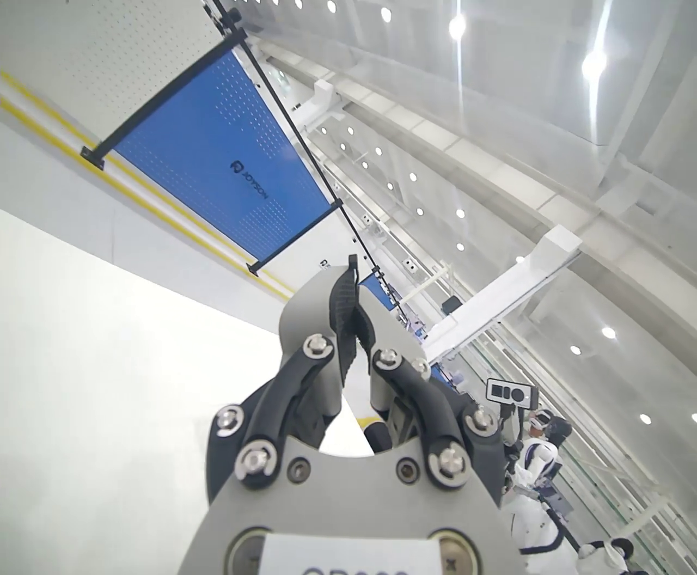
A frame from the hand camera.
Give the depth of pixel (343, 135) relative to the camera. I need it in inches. ~240.5 inches
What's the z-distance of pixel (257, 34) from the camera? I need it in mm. ~6045 millimeters
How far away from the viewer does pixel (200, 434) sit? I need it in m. ~0.303 meters
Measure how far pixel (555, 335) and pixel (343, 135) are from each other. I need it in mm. ~6185 millimeters
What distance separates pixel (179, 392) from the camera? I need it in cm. ~31.5 centimeters
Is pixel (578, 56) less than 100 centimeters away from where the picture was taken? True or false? false
